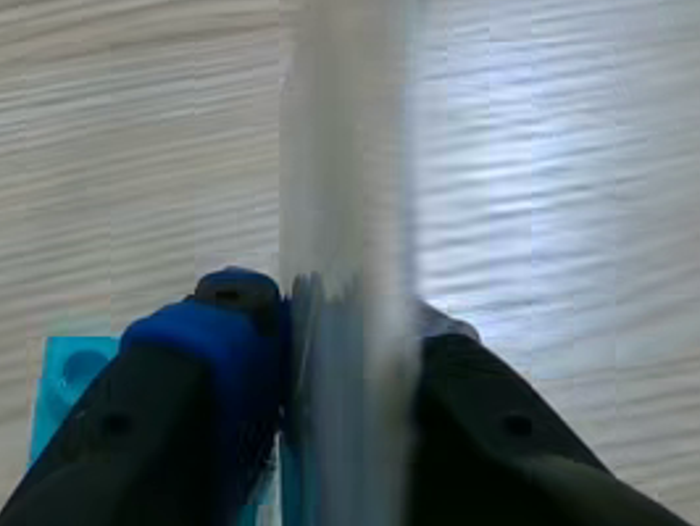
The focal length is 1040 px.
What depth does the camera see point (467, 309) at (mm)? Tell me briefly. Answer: Looking through the camera, point (467, 309) is about 198 millimeters away.
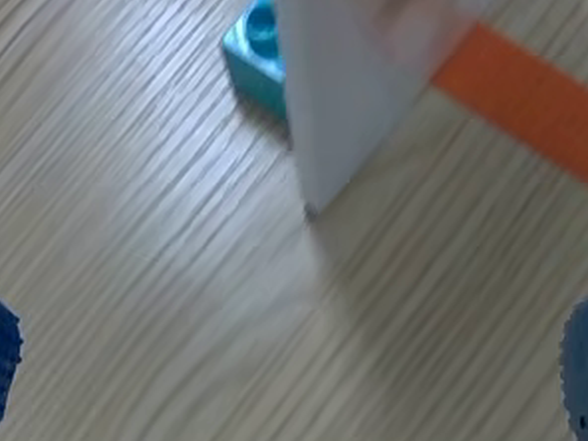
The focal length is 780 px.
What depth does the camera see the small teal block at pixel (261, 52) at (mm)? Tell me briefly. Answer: Looking through the camera, the small teal block at pixel (261, 52) is about 180 millimeters away.
